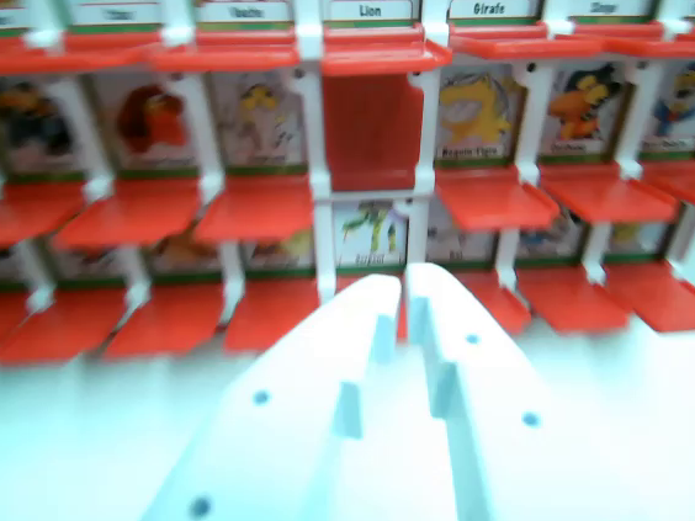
Is the spot at pixel (365, 86) further away from the camera than the spot at pixel (428, 428)? No
What distance is the spot at pixel (335, 148) from the camera at? [centimetres] Number only. 12.1
Less than 6cm between the lens and the spot at pixel (434, 184)? No
